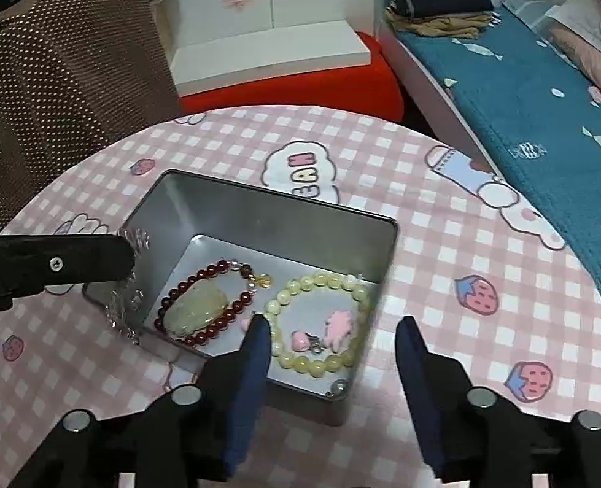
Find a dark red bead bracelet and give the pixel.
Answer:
[220, 323]

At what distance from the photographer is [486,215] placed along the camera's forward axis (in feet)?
0.839

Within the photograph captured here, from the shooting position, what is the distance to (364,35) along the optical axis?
49.13 inches

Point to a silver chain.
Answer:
(125, 304)

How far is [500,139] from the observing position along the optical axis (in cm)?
70.8

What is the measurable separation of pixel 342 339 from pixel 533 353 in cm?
11.9

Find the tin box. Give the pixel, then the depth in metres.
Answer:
(271, 209), 0.209 metres

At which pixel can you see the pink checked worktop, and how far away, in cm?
(455, 224), 25.5 cm

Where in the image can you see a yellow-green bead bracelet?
(317, 317)

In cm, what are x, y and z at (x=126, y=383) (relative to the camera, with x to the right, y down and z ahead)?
(-11.1, 8.8, 21.0)

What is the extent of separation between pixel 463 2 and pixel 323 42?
474mm

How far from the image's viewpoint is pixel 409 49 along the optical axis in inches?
39.33

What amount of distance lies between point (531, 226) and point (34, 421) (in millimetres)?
387

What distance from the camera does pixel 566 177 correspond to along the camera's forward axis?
63.0 centimetres

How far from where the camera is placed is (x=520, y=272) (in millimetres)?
226

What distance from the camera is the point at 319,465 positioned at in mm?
175

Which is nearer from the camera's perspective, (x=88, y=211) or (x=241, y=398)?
(x=241, y=398)

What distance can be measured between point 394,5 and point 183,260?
3.767 feet

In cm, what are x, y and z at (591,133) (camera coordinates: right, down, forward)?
(71.6, -27.1, 70.7)

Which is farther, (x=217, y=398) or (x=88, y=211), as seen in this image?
(x=88, y=211)

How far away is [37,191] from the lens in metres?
0.659

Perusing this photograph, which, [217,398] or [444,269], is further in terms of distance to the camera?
[444,269]
